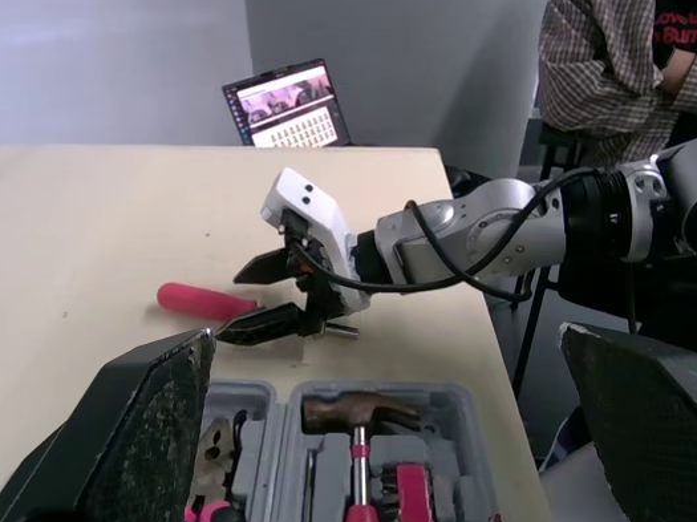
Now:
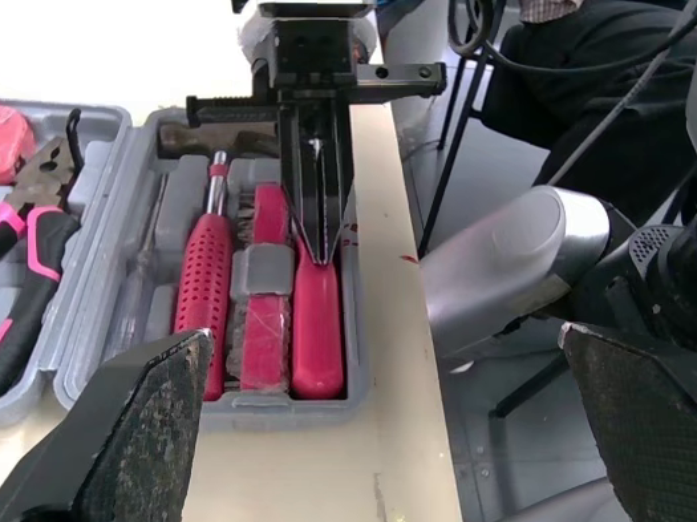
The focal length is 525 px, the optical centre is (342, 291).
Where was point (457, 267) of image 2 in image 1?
[575, 496]
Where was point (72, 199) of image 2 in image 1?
[235, 490]
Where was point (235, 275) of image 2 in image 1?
out of view
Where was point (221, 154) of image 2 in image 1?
[359, 431]
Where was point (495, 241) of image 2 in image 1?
hidden
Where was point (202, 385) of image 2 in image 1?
on the gripper
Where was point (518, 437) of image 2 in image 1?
out of view
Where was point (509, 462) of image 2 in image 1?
out of view
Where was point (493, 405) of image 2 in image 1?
out of view
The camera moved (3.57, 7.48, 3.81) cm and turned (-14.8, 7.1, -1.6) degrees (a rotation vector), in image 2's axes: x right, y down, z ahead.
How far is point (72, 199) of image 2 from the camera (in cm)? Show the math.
Same point in image 1: (235, 490)
Lens distortion: small
Without the rotation = (235, 490) rotated by (14.8, -7.1, 1.6) degrees = (170, 346)
Parallax in y = 346 − 199 = 147 px
Pixels from centre = 346 − 291 = 55 px
Depth = (focal length × move down − pixels from centre × move ahead) / parallax = (525 × 7.48 − 55 × 3.81) / 147 = (3927 − 209.55) / 147 = 3717.45 / 147 = 25.3 cm
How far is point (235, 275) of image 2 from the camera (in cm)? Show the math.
Same point in image 1: out of view, so can't triangulate
Estimated depth ≈ 23.2 cm
